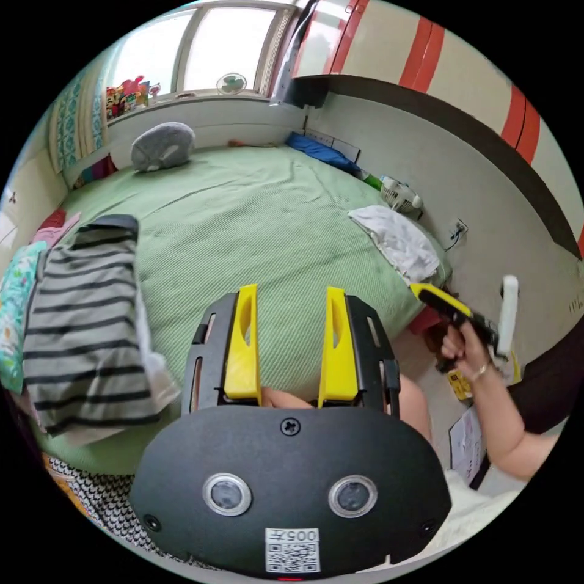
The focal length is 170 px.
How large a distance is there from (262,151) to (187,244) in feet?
4.129

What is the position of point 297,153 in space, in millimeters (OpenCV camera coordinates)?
(43, -1222, 1232)

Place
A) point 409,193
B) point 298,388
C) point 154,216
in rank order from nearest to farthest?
point 298,388 < point 154,216 < point 409,193

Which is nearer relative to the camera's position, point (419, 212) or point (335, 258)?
point (335, 258)

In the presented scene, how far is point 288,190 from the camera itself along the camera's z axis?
70.9cm

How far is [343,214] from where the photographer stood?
665mm

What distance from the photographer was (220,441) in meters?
0.040

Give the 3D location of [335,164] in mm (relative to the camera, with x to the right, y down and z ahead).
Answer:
(350, -1032, 1143)

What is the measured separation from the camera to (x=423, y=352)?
1.023 metres

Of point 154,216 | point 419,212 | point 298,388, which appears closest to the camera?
point 298,388

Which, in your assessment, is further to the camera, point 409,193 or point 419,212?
point 419,212

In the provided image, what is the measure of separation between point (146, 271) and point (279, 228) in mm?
418

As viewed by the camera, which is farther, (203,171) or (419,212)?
(419,212)

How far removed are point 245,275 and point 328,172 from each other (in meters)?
1.061

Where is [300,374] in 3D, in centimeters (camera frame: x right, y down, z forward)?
(1.6, 16.0, 30.8)

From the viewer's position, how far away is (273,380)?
0.291 metres

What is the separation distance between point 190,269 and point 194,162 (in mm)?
1054

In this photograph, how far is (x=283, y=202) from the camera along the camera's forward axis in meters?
0.636

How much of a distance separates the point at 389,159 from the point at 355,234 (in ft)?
3.329

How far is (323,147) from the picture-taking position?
120.7 centimetres

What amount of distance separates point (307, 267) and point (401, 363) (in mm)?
997

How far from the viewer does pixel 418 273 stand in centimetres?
55.0
